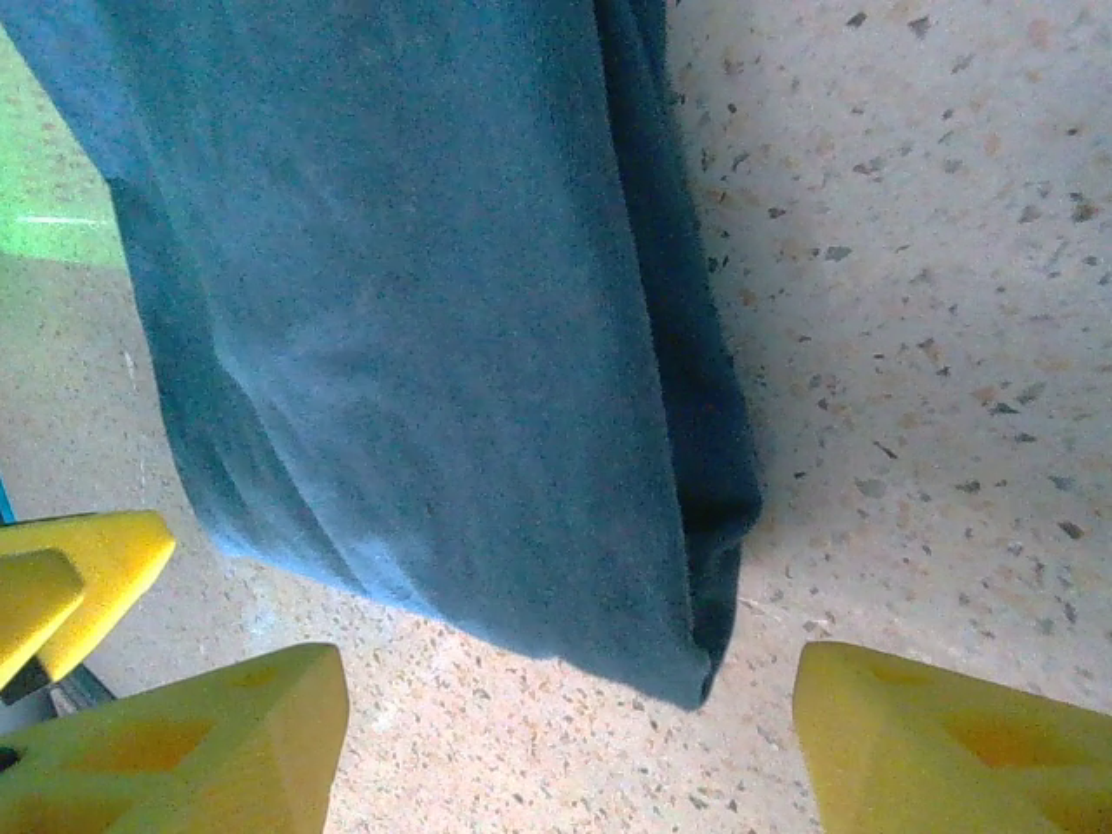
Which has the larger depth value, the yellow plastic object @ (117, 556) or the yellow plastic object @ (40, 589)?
yellow plastic object @ (117, 556)
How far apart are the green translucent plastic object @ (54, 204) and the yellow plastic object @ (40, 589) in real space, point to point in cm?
21.7
